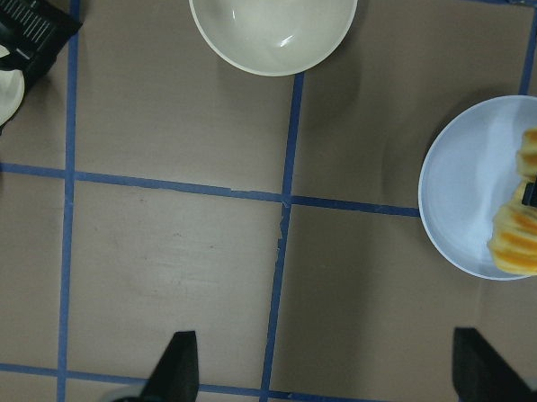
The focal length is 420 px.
1. Can you see if the round white plate at (469, 176) is left of the fingertips?
Nope.
2. From the camera's perspective on the wrist, up or down to point at the round white plate at (469, 176)?
Up.
